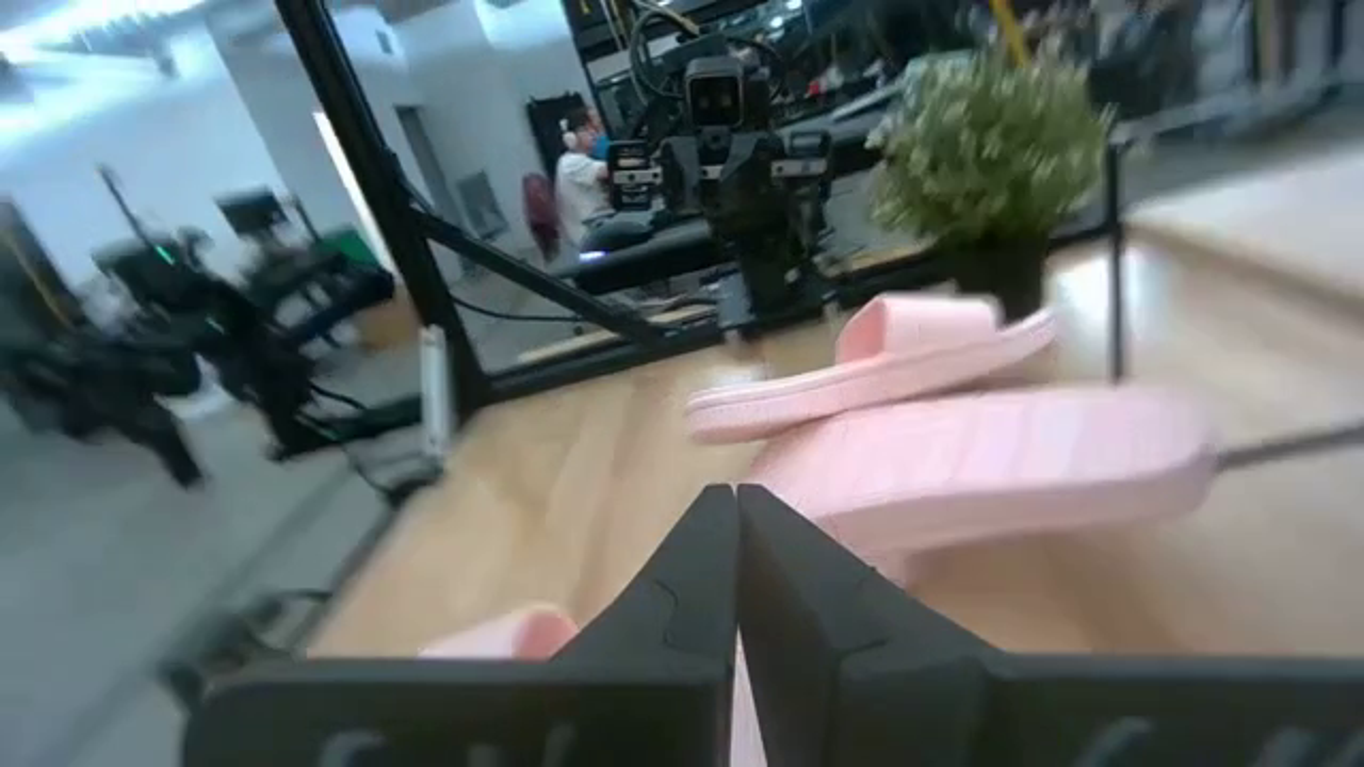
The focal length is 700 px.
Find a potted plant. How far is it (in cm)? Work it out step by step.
Location: (992, 135)
Edges: (885, 122), (1073, 208)
Size in the image = sqrt((1073 - 885)^2 + (208 - 122)^2) = 207 px
Actual size: about 15.0 cm
Depth = focal length * actual size / size in the image = 700 * 15.0 / 207 = 50.7 cm
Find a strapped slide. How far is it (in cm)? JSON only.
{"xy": [964, 469], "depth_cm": 30.6}
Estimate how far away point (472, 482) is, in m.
0.628
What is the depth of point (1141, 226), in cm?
66.7
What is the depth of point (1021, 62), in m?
0.507
